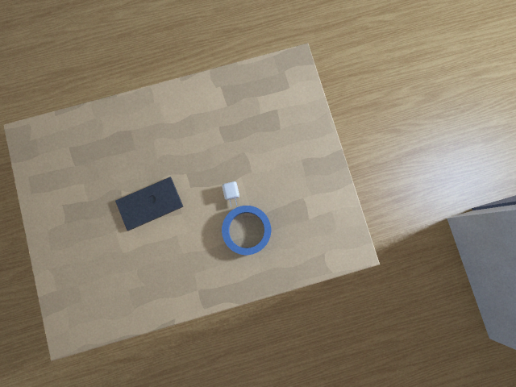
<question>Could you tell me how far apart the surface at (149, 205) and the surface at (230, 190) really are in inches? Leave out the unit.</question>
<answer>7.0</answer>
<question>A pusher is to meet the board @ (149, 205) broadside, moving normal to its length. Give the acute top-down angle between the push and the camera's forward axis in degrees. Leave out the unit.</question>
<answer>24</answer>
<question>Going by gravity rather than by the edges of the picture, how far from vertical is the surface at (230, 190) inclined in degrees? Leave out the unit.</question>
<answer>89</answer>
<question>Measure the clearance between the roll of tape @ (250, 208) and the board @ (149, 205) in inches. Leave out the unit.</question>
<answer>3.8</answer>
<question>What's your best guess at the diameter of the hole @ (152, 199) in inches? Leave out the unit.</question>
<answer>0.7</answer>
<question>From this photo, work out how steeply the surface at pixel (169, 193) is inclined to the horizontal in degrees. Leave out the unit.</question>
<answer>0</answer>
